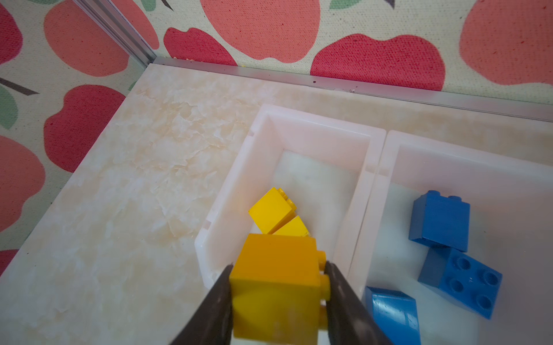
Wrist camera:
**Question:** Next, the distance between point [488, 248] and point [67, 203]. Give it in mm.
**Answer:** 574 millimetres

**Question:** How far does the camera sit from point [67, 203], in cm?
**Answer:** 33.2 centimetres

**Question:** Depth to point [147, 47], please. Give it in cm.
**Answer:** 45.3 centimetres

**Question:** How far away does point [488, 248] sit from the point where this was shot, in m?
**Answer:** 0.174 metres

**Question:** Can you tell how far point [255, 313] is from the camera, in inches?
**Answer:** 3.2 inches

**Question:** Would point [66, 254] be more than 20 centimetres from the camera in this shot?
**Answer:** yes

